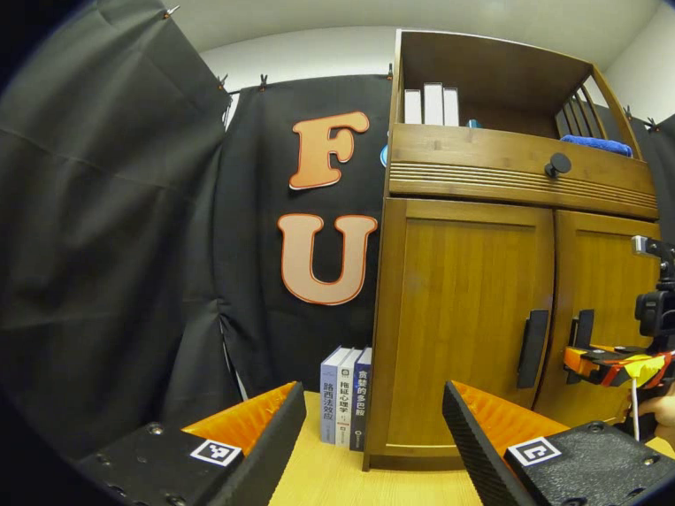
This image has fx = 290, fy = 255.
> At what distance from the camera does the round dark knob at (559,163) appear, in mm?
328 millimetres
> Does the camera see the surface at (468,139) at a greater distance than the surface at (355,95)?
no
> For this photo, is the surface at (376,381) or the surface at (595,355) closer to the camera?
the surface at (595,355)
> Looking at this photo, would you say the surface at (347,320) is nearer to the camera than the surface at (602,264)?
no
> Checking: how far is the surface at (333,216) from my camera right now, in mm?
905 millimetres
